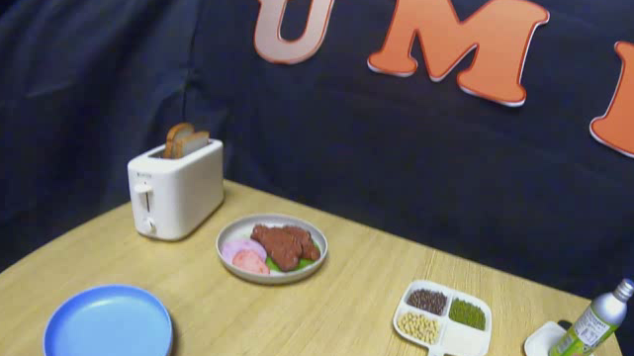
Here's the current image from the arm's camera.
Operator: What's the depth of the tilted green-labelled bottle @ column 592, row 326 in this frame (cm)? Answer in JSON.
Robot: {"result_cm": 25.6}
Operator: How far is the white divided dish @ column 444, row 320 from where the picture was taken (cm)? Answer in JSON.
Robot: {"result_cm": 40.2}
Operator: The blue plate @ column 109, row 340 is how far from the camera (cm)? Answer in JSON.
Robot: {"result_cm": 32.0}
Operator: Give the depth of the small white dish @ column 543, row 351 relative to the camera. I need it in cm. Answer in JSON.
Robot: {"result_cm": 32.8}
